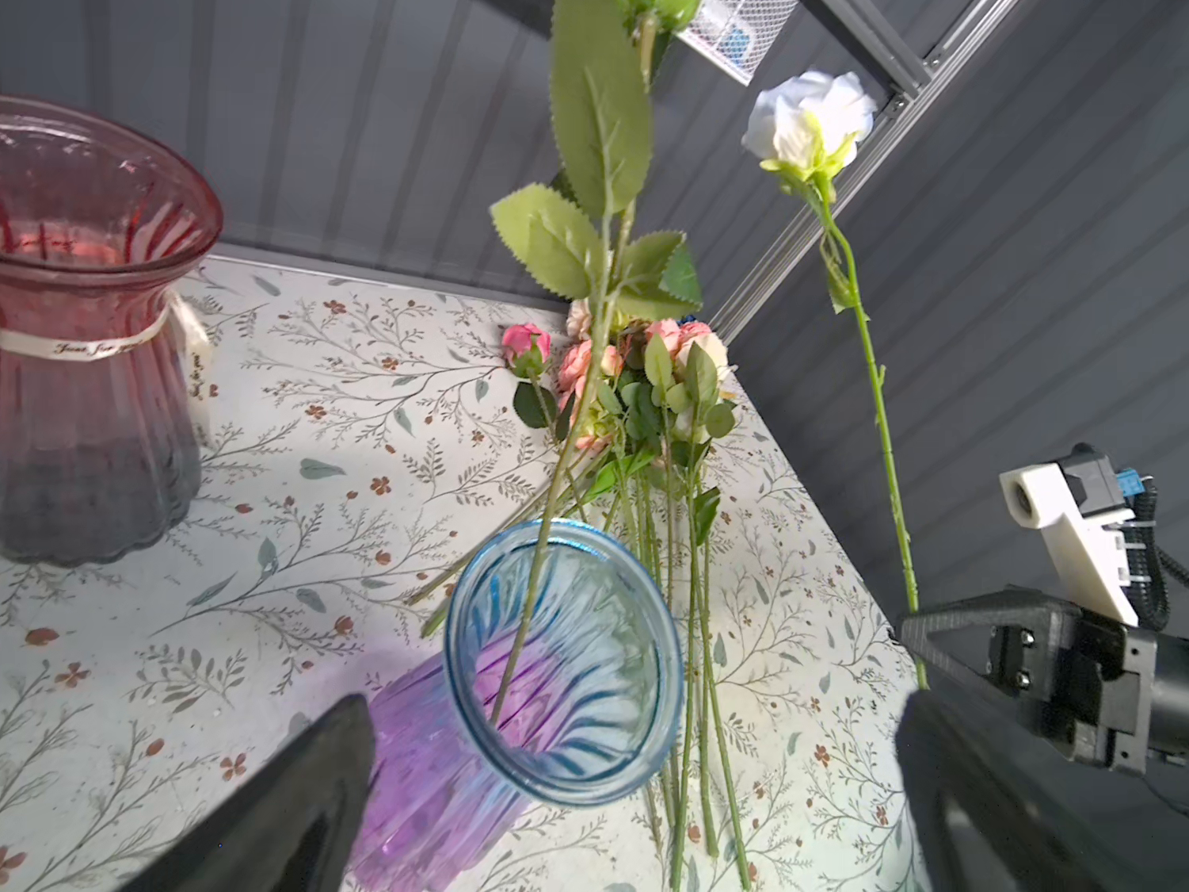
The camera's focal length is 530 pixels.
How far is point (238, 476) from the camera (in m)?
0.384
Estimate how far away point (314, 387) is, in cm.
46.1
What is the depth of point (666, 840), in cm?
39.9
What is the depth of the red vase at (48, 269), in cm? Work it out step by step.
True span ≈ 21.8 cm
Opposite edges: (48, 104), (48, 561)
Span in the image = 561 − 104 = 457 px
Distance from the camera = focal length × true span ÷ span in the image = 530 × 21.8 ÷ 457 = 25.3 cm
